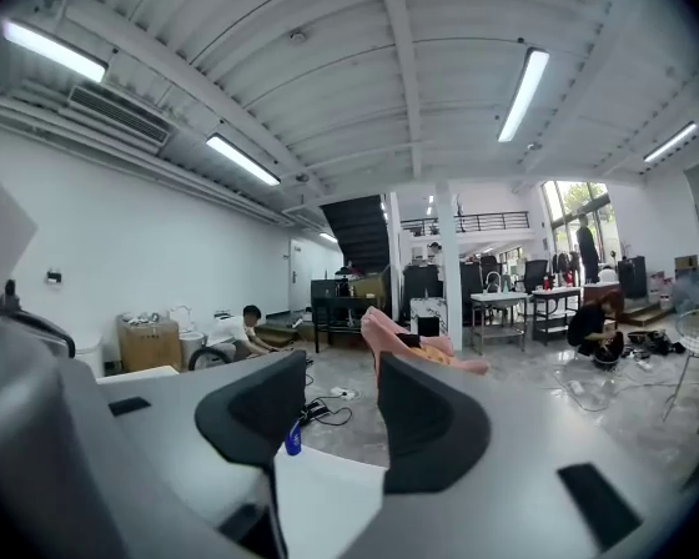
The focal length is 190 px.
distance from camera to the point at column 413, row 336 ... 4ft.
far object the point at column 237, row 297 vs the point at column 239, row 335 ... The point at column 237, row 297.
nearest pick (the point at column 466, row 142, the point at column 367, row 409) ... The point at column 367, row 409.
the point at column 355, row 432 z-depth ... 4ft.
